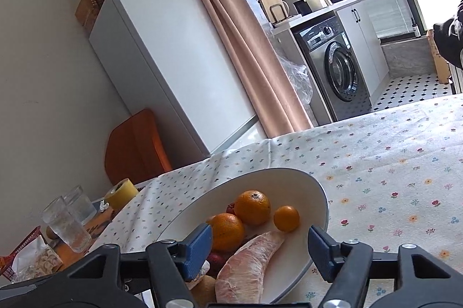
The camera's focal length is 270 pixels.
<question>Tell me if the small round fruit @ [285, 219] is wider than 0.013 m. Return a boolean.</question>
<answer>true</answer>
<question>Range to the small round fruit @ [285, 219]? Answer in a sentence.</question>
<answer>It's about 0.247 m away.</answer>
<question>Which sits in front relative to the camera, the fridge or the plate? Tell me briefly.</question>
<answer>Closer: the plate</answer>
